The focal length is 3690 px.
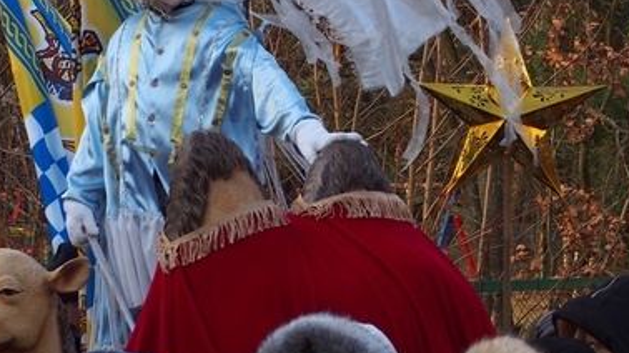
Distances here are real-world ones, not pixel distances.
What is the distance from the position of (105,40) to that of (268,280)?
361cm

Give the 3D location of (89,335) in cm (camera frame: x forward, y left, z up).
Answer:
(1263, 77, -54)

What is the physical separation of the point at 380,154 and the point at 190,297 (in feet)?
50.3

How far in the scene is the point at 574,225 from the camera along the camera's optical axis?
25.5 meters

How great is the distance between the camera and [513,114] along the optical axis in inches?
585

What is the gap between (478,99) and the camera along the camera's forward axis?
15021 mm

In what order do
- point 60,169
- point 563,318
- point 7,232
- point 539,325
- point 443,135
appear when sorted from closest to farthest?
point 563,318
point 539,325
point 60,169
point 7,232
point 443,135

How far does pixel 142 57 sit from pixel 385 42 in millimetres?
820

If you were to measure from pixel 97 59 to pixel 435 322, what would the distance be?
304 centimetres

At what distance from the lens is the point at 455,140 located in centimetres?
2381

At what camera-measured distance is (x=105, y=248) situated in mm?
12395

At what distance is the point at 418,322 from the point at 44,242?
9749 mm

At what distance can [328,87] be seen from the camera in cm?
2462

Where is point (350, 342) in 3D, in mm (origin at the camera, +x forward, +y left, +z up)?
(8317, -80, -372)

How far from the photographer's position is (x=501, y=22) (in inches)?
483

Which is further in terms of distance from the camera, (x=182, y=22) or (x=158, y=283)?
(x=182, y=22)

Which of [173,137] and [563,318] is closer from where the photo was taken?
[563,318]

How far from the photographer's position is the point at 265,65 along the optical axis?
1200 centimetres

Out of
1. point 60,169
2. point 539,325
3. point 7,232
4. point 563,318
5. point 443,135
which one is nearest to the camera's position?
point 563,318

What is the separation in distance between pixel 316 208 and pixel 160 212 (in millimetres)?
1194

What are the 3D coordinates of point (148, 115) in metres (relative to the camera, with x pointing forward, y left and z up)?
(12.22, 0.55, 0.20)

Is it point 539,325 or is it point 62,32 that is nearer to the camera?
point 539,325

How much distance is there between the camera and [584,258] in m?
26.3
